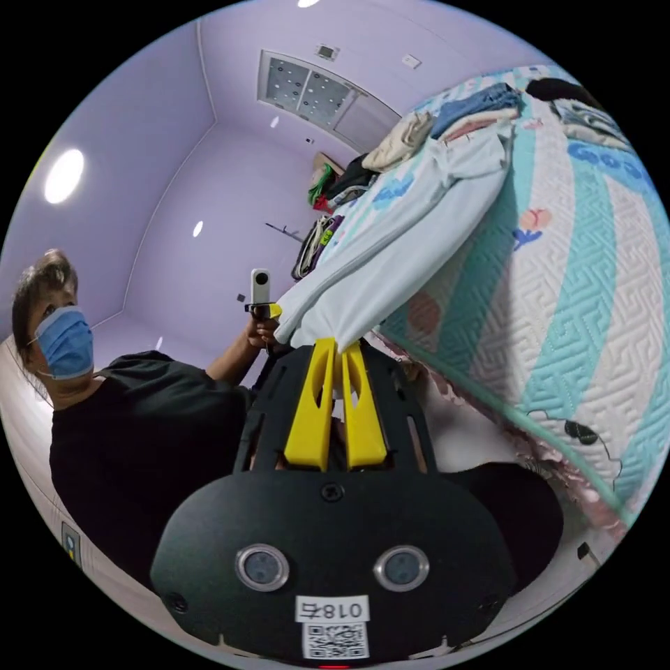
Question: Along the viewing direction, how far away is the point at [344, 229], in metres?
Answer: 0.777 m

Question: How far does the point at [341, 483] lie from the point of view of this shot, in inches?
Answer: 1.8 in

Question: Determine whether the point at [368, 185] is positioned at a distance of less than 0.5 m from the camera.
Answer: Nope

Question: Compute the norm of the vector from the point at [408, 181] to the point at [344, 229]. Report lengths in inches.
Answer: 13.8 in

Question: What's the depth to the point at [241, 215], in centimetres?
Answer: 222.0 cm

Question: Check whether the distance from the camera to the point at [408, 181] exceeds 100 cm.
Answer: Nope

